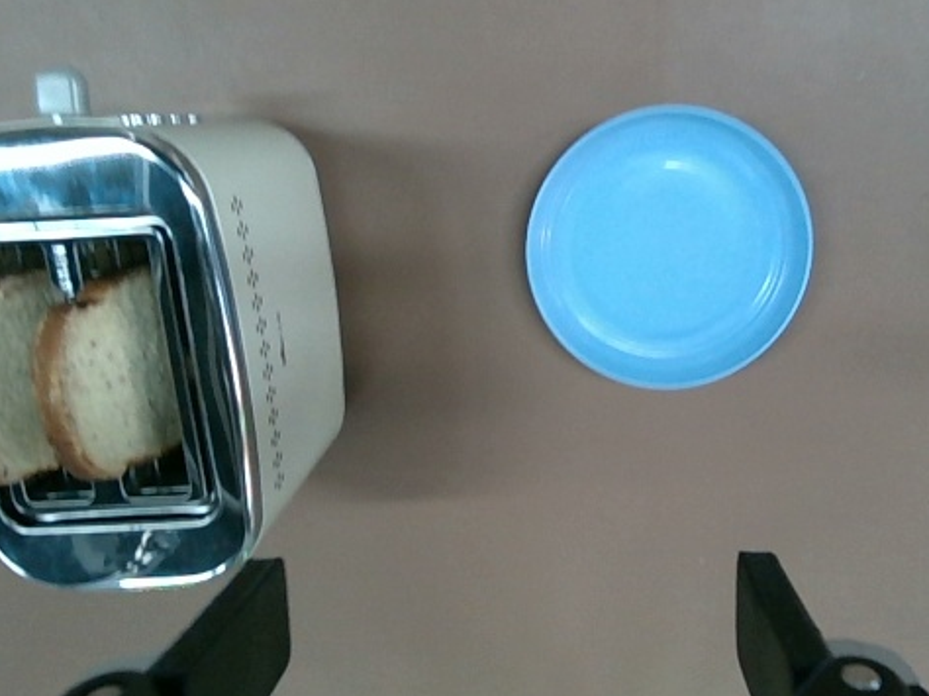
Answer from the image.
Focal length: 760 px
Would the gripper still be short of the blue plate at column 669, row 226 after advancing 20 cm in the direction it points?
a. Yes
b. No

a

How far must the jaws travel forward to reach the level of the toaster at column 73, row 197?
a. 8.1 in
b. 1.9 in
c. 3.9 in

a

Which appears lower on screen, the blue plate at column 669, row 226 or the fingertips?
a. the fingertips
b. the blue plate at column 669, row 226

a

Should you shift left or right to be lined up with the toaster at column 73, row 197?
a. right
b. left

b

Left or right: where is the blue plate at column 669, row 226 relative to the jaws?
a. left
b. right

b

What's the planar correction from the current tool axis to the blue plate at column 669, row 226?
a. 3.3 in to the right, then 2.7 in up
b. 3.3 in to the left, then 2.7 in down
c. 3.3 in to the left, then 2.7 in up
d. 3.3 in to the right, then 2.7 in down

a

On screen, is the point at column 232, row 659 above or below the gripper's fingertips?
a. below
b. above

a

